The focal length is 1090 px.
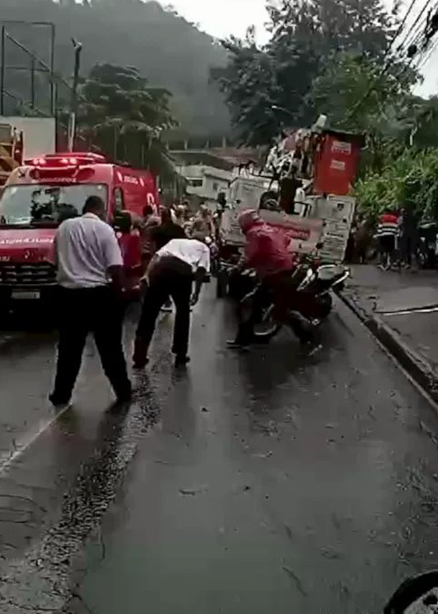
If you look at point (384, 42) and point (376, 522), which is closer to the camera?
point (376, 522)

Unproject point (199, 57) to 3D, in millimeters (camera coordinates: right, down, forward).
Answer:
(-1238, -15946, 69330)

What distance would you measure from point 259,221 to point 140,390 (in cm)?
403

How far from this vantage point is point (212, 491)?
22.4 feet

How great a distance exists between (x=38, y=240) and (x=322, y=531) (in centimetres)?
1027

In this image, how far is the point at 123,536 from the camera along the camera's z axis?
5.88m

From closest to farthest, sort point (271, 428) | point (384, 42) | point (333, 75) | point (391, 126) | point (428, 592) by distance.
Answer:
point (428, 592) → point (271, 428) → point (391, 126) → point (333, 75) → point (384, 42)

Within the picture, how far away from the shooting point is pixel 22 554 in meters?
5.57

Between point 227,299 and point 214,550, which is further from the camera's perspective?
point 227,299

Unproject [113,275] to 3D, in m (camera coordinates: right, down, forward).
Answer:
(-0.94, -0.28, 9.69)

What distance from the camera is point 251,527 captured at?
239 inches

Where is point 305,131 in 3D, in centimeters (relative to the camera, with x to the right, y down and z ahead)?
(183, -370, 2283)

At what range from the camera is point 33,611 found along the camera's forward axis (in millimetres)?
4770

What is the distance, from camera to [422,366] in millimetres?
12422

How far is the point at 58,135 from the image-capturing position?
137 ft

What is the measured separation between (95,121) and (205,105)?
642 inches

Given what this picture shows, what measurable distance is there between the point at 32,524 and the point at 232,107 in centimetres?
4973

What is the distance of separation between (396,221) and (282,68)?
24.4m

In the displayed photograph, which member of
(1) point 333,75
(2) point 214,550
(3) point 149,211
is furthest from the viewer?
(1) point 333,75

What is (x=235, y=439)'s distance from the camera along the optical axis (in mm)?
8417

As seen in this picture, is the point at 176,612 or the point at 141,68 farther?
the point at 141,68

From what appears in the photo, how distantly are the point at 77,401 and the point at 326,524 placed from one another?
4155 millimetres

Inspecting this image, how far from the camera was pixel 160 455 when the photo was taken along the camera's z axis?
25.6ft
